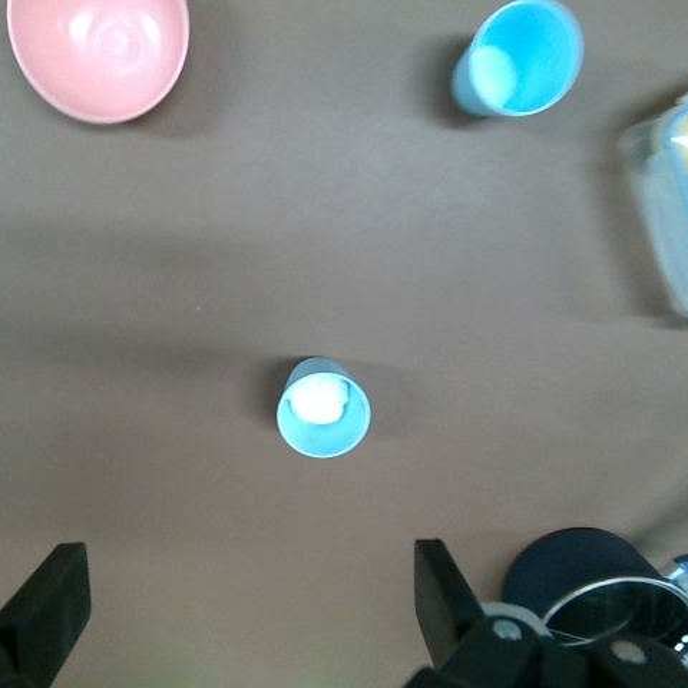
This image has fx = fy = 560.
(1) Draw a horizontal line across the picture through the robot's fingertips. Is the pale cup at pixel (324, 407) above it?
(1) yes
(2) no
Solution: 1
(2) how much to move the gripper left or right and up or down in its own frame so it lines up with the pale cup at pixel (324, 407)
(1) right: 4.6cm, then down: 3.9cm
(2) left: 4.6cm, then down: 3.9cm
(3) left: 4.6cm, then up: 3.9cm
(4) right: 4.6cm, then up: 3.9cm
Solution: 1
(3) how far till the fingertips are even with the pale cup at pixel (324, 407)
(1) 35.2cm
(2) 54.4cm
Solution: 1
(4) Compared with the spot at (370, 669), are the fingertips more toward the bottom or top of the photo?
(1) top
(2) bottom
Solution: 1
